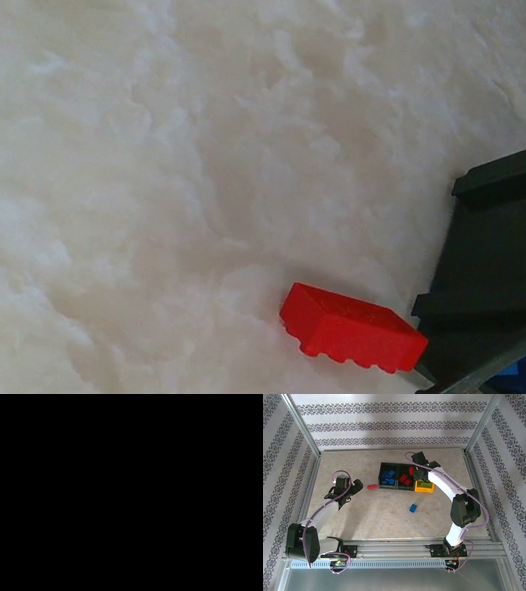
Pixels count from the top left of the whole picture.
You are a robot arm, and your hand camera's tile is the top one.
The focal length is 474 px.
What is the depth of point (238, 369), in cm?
22.0
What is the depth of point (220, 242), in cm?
22.9
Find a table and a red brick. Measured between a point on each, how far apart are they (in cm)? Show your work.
Table: pixel (74, 193), depth ~ 20.3 cm
Red brick: pixel (351, 328), depth ~ 21.0 cm
Difference in the image plane ~ 13.5 cm
Depth difference = 21.0 - 20.3 = 0.7 cm
Distance = sqrt(difference in the image plane**2 + depth difference**2) = sqrt(13.5**2 + 0.7**2) = 13.5 cm
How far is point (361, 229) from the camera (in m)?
0.269
